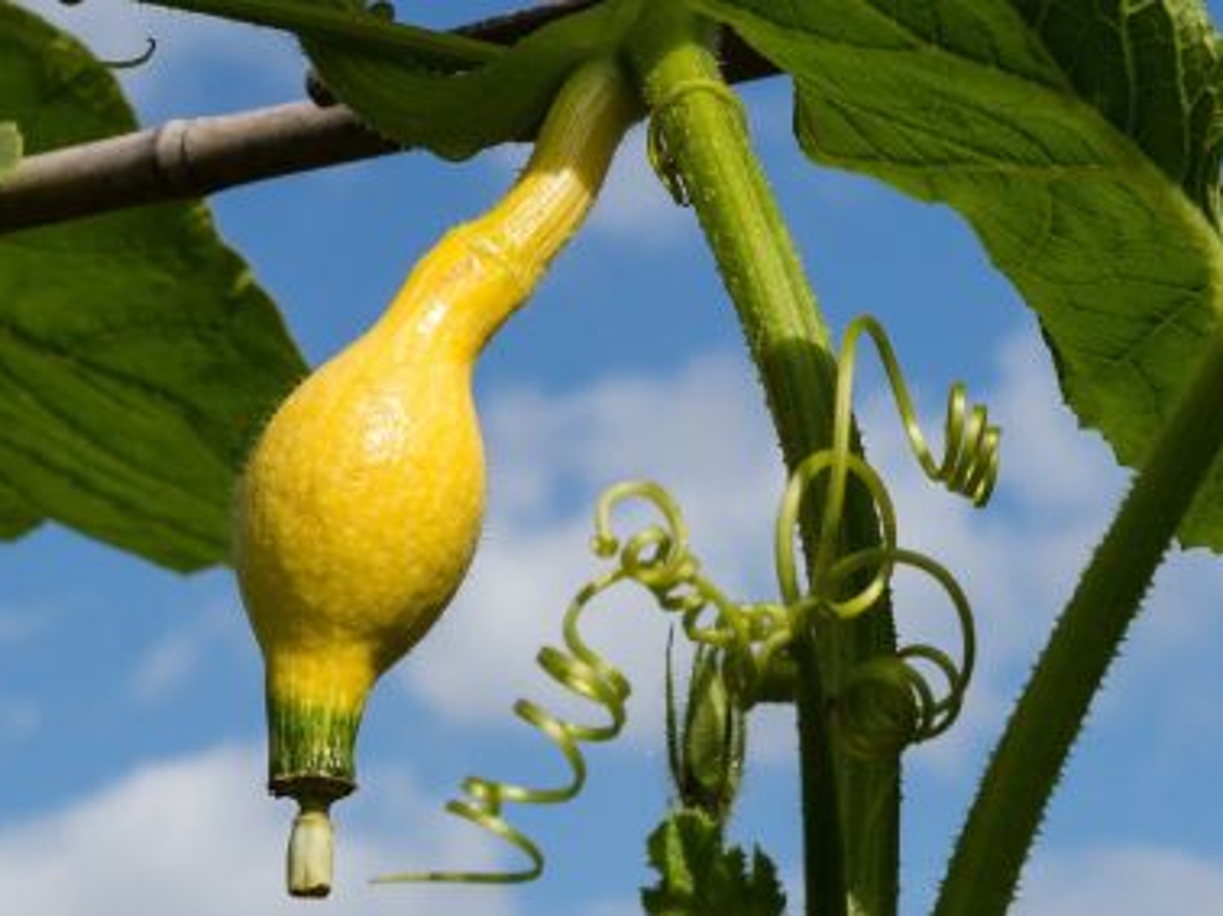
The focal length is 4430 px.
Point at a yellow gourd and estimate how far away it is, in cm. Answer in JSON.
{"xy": [396, 470], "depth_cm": 64.5}
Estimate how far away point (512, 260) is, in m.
0.70
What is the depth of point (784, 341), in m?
0.68
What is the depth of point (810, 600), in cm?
66.0
